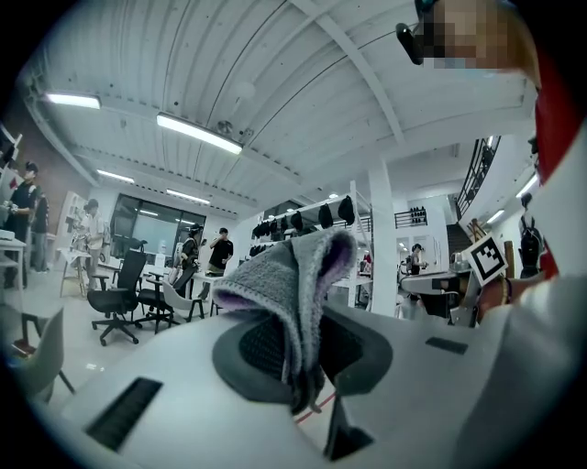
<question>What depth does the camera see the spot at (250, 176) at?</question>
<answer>Somewhere near 9.4 feet.</answer>
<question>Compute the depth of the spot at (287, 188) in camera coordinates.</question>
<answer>The depth is 10.7 feet.</answer>
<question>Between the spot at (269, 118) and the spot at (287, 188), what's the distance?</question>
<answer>Approximately 5.9 feet.</answer>
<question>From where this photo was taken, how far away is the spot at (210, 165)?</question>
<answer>Roughly 8.1 feet.</answer>
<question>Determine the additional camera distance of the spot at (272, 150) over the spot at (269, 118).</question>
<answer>My estimate is 2.0 feet.</answer>
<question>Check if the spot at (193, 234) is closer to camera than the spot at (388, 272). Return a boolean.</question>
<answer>False</answer>
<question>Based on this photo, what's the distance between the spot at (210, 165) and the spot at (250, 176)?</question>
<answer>Estimated: 3.0 feet.</answer>
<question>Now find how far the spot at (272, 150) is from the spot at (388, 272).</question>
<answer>Straight line: 7.9 feet.</answer>
